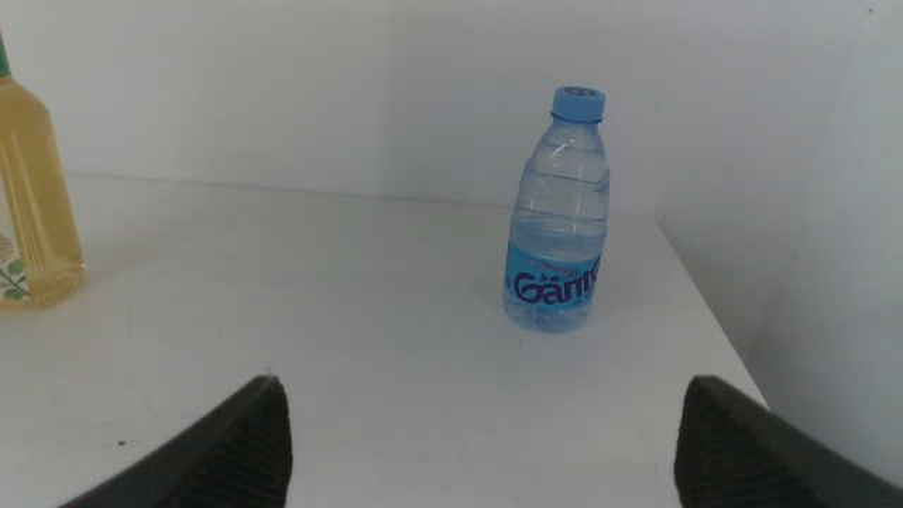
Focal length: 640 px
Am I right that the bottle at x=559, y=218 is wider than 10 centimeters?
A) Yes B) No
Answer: B
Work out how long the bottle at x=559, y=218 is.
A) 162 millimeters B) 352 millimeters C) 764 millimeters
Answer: A
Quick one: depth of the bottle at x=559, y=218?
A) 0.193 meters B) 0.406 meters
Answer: B
